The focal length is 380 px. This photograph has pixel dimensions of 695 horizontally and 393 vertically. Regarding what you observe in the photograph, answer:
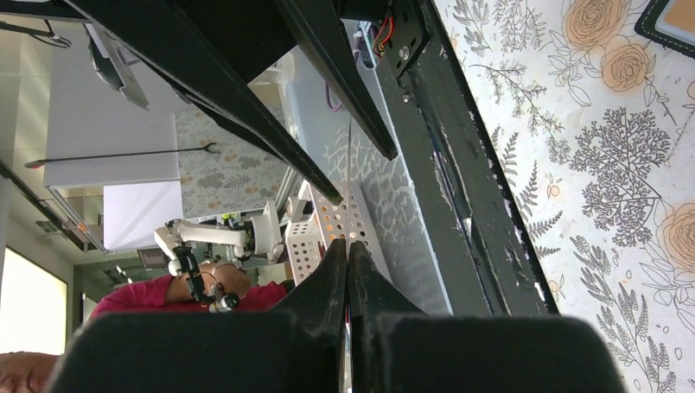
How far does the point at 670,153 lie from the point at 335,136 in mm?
501

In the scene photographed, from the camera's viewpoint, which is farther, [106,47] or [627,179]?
[106,47]

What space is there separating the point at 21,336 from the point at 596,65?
15.139ft

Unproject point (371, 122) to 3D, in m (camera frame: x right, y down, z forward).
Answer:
(0.009, -0.027, 0.137)

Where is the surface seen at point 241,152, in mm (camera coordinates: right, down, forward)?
(-629, -262, 2229)

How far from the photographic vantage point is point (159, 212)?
2.531 metres

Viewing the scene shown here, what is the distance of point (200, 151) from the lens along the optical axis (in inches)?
85.81

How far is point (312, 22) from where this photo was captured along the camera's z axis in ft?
0.407

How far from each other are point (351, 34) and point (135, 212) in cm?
243.9

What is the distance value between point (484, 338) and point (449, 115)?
0.364m

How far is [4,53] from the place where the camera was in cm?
242.3

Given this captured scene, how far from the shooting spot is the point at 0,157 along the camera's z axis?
3116 mm

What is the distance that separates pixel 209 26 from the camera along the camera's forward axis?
0.478 feet

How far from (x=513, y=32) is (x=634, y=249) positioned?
0.181 metres

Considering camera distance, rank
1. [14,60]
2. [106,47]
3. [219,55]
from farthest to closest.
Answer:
[14,60] > [106,47] > [219,55]

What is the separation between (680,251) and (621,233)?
0.031 meters

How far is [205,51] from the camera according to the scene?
0.119m

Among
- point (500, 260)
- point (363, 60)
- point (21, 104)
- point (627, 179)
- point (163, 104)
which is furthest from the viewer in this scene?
point (21, 104)

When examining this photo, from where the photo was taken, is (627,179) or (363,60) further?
(363,60)

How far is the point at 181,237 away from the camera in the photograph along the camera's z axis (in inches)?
42.53

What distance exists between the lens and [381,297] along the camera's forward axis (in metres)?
0.085

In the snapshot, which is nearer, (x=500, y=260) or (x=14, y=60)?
(x=500, y=260)

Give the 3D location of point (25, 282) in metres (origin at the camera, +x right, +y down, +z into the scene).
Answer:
(-3.042, 0.808, 3.521)
